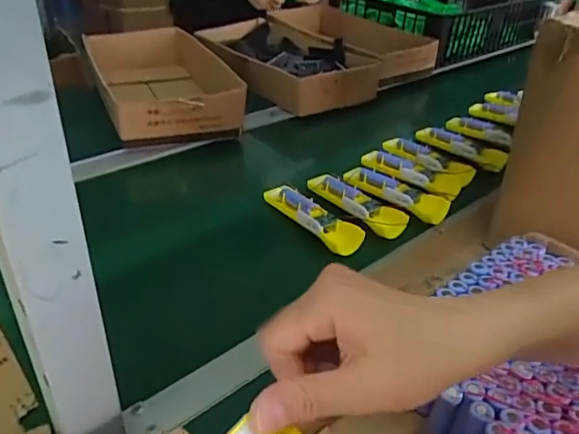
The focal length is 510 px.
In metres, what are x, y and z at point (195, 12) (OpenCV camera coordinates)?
(-0.234, -0.509, 1.257)

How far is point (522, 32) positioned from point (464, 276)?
1053mm

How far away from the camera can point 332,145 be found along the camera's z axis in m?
0.966

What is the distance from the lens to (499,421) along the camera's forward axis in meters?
0.378

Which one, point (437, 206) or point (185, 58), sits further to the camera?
point (185, 58)

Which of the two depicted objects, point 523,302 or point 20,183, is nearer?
point 20,183

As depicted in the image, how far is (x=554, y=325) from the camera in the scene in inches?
11.48

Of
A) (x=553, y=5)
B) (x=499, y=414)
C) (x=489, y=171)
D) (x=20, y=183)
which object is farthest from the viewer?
(x=553, y=5)

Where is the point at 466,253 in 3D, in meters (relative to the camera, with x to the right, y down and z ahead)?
(0.229, 0.048, 0.654)

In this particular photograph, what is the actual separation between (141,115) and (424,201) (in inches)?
16.95

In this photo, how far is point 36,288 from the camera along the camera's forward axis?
0.277 meters

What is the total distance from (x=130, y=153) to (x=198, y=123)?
0.112 meters

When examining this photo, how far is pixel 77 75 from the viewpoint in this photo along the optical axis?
1016mm

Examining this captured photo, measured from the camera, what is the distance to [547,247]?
1.780 feet

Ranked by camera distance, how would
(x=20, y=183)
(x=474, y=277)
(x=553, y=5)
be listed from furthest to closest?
(x=553, y=5) → (x=474, y=277) → (x=20, y=183)

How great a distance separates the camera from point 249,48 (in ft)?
3.672

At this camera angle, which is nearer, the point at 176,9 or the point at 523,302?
the point at 523,302

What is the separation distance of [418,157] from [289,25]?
49.2 cm

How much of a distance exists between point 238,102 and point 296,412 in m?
0.639

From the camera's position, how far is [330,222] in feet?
2.117

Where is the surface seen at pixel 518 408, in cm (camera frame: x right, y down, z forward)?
(17.6, 14.7, 38.8)

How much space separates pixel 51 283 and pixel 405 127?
0.939 metres

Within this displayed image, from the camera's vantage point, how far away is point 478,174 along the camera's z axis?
77.1 cm
